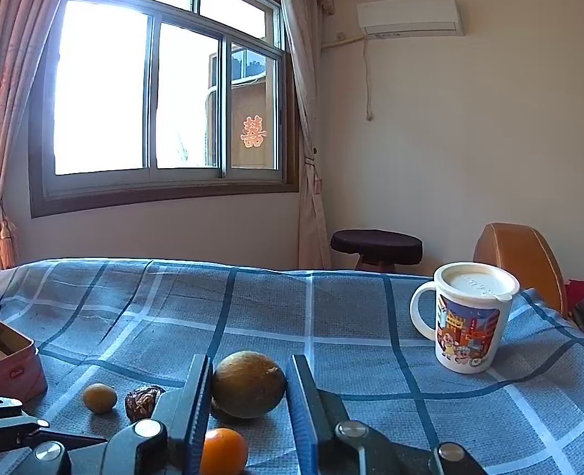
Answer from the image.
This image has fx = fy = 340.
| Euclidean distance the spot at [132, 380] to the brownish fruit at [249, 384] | 229mm |
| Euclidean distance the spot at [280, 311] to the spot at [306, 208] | 2117mm |
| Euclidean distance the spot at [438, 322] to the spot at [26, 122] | 1377mm |
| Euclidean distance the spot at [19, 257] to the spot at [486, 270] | 1258mm |
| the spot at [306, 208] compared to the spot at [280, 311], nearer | the spot at [280, 311] |
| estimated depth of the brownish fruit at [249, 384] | 105mm |
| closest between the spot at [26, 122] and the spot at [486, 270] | the spot at [486, 270] |
